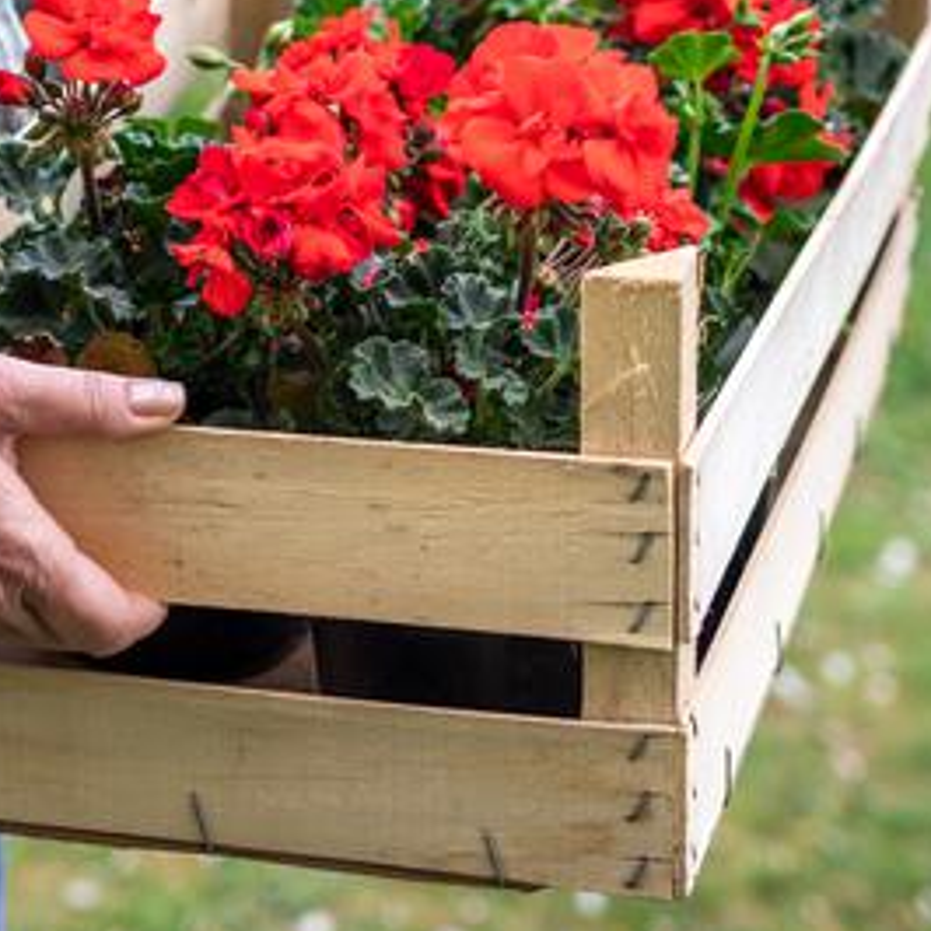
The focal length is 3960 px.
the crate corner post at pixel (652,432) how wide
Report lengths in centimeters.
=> Around 3 cm
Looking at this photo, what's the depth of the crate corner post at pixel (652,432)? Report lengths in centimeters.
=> Around 123 cm
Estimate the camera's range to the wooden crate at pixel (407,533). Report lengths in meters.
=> Around 1.25 m
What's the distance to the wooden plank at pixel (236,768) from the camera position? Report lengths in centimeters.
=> Around 131 cm
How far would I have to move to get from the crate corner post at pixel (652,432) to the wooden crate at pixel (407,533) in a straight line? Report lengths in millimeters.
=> Around 87 mm
